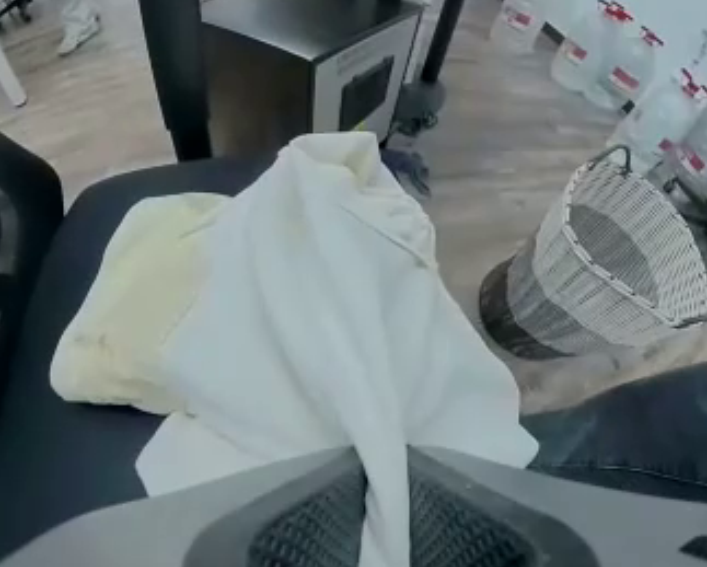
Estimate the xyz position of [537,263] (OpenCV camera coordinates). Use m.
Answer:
(0.423, -0.045, 0.693)

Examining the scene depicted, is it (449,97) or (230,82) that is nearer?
(230,82)

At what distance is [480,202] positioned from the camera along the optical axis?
1181mm

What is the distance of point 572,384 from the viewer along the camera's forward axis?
93.8cm

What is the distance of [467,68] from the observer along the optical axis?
1611 millimetres

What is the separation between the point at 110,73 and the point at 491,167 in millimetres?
1965

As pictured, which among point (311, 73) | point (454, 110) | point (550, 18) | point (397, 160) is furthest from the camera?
point (550, 18)

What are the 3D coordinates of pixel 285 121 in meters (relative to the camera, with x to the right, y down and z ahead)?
(-0.152, -0.356, 0.678)

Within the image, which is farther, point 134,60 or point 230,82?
point 134,60

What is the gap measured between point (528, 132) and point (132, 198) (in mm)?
1684

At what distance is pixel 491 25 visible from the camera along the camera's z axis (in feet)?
6.557

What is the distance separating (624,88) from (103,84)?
3067mm

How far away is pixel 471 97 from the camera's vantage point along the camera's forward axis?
148.0 cm

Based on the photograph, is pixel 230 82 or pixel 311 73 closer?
pixel 311 73

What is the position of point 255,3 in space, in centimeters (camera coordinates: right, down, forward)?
(-24.0, -65.4, 62.0)

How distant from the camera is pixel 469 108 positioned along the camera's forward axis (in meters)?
1.432

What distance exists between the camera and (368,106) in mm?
810

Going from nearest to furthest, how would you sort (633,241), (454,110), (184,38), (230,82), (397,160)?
1. (184,38)
2. (230,82)
3. (633,241)
4. (397,160)
5. (454,110)

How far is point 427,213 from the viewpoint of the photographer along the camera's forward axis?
1.127 meters

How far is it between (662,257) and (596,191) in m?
0.281

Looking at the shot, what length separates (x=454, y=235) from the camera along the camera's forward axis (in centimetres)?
110.4

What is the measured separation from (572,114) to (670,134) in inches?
22.82

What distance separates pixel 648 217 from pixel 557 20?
8.434ft
